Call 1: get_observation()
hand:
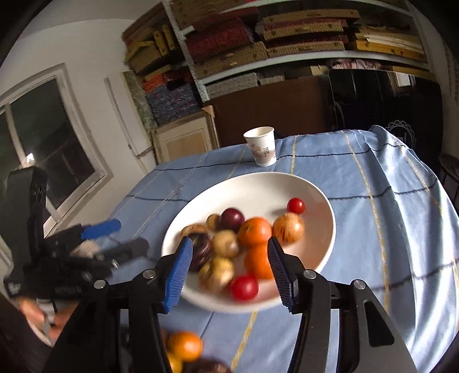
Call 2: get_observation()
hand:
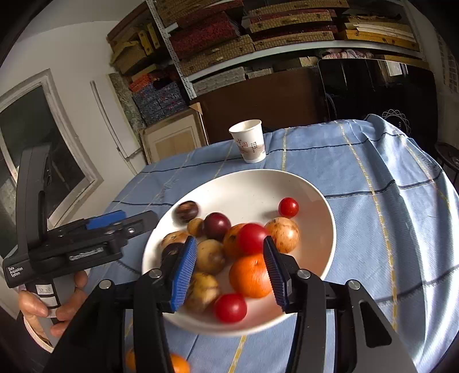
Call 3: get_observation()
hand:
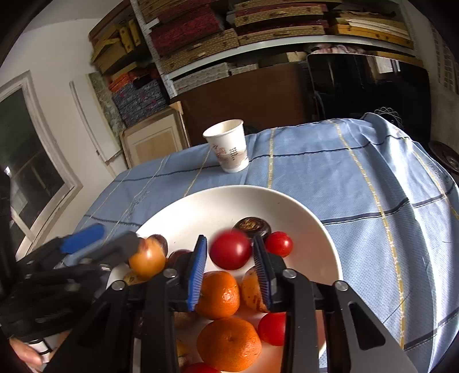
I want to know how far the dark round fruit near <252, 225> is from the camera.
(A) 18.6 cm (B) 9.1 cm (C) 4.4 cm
A

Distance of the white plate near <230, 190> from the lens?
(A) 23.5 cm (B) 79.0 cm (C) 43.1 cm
A

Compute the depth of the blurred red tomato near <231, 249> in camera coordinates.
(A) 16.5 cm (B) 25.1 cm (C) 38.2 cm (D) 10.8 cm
D

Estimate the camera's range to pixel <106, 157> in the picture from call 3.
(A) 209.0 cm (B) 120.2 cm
B

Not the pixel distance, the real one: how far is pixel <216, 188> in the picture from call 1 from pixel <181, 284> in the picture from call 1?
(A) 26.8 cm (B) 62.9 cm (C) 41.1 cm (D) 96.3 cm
A

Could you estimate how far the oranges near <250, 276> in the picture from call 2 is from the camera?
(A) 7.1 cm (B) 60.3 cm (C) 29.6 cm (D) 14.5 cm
D

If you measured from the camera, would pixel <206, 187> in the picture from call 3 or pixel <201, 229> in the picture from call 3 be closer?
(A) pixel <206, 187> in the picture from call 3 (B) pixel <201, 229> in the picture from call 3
B

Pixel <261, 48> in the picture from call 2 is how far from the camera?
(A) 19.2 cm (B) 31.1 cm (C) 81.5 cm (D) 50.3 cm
C

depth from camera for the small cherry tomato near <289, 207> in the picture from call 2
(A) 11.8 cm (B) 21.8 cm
B

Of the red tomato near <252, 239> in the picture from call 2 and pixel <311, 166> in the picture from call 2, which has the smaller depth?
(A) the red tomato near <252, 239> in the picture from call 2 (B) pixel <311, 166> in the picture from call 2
A

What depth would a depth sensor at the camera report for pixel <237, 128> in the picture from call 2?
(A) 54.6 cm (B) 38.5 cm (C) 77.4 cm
B

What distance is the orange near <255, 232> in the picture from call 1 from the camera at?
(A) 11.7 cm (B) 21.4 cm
B

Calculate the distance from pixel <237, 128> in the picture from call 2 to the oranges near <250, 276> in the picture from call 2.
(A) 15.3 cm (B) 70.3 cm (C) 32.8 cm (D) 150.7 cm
C

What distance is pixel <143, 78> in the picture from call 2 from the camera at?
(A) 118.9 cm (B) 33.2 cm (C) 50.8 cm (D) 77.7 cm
A

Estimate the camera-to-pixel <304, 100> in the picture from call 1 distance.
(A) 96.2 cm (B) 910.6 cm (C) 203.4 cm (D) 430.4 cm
A

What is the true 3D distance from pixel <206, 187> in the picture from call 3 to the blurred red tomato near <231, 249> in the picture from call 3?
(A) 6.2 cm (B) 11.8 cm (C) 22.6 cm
C

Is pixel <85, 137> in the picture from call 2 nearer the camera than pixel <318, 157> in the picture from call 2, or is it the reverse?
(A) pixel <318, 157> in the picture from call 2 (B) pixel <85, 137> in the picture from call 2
A

